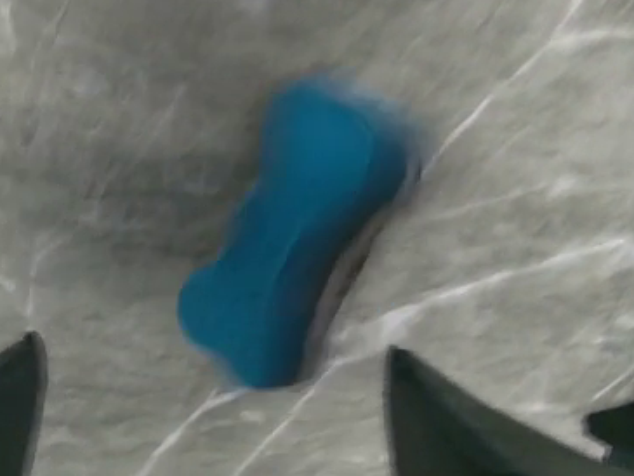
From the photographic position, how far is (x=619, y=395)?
0.894 ft

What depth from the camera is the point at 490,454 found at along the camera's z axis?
3.78 inches

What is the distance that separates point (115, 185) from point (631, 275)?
17.6 cm

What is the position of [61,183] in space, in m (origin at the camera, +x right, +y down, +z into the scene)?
(-0.065, -0.014, 0.169)

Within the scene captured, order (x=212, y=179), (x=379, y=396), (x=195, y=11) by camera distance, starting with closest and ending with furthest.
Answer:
(x=195, y=11)
(x=212, y=179)
(x=379, y=396)

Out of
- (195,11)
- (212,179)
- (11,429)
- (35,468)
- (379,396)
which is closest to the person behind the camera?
(11,429)

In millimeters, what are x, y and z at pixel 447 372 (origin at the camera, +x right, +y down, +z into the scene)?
(45, 47, 240)

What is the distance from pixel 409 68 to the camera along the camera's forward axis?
0.603ft

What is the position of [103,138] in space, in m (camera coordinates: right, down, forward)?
(-0.054, -0.025, 0.167)

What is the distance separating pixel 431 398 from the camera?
122mm

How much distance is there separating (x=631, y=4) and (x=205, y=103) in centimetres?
11.8

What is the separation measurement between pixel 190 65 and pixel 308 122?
0.105ft

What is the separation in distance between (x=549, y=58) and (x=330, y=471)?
15.5 centimetres

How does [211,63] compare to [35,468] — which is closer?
[211,63]

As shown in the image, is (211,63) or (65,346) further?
(65,346)

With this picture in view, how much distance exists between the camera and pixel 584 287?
0.240 m

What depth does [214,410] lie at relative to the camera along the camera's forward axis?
0.218 meters

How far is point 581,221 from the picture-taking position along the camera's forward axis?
22.6 cm

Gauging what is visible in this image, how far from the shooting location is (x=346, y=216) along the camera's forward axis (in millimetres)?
168

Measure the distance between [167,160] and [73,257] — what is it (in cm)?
3.7

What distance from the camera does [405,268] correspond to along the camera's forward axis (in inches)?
8.40

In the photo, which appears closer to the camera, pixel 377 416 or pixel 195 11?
pixel 195 11

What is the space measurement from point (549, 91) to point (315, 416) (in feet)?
0.410
